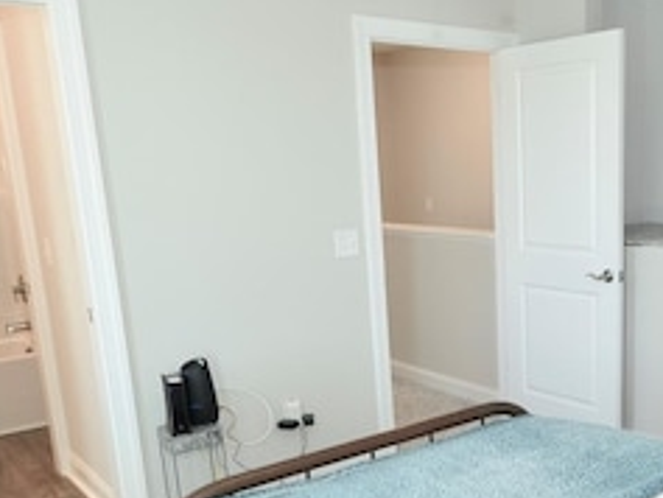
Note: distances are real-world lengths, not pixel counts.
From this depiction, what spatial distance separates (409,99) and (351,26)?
258 centimetres

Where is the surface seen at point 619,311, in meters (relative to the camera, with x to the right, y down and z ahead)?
(1.36, 0.29, 3.44)

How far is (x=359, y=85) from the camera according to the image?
12.0 ft

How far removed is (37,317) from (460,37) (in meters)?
2.46

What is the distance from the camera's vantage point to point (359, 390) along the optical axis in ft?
12.3

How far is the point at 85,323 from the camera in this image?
3.35 meters

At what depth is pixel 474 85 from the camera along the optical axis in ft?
18.1

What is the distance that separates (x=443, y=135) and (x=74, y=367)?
10.6ft

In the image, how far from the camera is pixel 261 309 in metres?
3.51

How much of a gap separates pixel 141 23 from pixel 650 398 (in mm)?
2725

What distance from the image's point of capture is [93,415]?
139 inches

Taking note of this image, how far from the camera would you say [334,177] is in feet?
12.0

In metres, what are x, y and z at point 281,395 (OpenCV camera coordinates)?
(-0.20, 0.68, 3.58)

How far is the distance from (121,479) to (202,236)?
3.39 feet

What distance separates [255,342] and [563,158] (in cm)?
167

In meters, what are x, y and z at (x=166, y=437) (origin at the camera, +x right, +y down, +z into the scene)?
(-0.64, 0.78, 3.26)

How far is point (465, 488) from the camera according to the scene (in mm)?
1847

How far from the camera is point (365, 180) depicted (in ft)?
12.2
